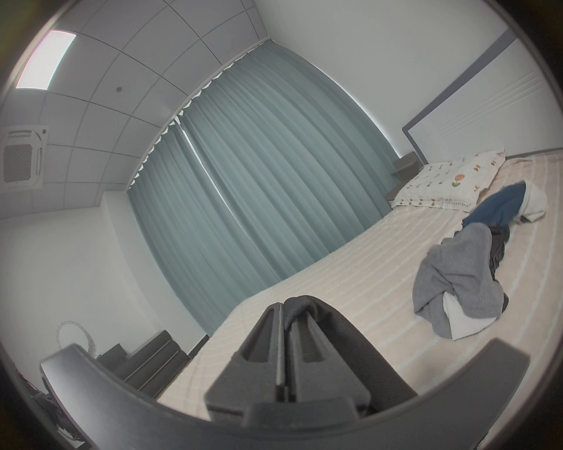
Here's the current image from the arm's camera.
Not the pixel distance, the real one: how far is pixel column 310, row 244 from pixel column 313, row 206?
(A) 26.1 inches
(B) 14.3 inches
B
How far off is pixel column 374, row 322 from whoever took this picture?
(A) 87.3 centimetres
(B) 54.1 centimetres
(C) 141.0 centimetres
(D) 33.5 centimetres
D
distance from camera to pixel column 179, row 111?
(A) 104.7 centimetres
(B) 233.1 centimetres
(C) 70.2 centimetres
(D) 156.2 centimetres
D
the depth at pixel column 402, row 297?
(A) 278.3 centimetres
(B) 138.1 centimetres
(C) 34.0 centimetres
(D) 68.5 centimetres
C
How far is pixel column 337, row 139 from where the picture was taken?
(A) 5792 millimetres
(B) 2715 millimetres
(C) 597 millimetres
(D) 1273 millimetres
D
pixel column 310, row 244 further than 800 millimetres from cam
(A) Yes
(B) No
A
